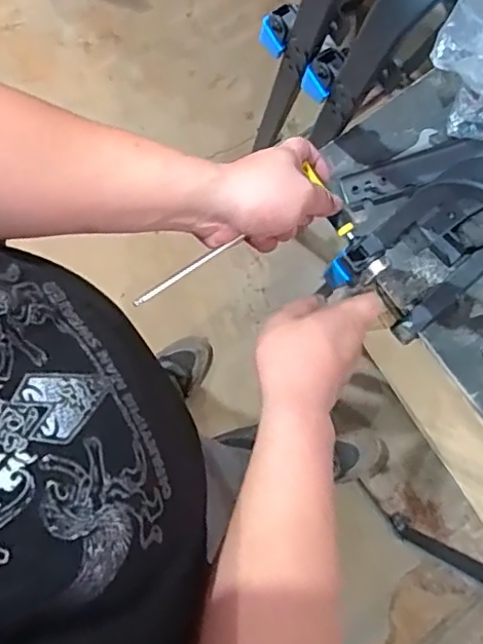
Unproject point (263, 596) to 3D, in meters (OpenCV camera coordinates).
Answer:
(0.014, 0.152, 0.362)

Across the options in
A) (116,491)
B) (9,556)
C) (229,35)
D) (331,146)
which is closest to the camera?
(9,556)

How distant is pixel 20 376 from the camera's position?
1.015ft

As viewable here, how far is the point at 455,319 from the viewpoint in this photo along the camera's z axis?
2.023 ft

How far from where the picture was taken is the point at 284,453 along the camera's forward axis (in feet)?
1.437

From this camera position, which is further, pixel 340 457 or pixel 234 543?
pixel 340 457

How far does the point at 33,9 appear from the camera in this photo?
1.458m

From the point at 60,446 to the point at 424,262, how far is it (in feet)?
1.463

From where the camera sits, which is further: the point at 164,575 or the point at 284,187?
the point at 284,187

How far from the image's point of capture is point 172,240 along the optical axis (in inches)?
53.50

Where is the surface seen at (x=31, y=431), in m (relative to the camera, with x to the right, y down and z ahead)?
(-0.100, 0.050, 0.300)

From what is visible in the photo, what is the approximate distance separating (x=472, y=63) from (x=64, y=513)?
0.582 meters

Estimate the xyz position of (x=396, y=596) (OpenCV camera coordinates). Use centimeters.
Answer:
(34.7, 59.3, 139.4)

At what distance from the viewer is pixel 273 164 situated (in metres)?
0.436

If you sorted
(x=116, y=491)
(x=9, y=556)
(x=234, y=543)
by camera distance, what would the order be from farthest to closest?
(x=234, y=543), (x=116, y=491), (x=9, y=556)

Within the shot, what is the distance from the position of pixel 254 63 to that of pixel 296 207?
1.159 m

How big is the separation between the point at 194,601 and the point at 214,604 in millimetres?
13

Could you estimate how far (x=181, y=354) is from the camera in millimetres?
1348

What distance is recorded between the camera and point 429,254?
62.3 centimetres

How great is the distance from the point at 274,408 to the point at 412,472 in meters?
1.070

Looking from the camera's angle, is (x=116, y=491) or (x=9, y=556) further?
(x=116, y=491)

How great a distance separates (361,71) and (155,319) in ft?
3.382

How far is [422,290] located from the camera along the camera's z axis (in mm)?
622
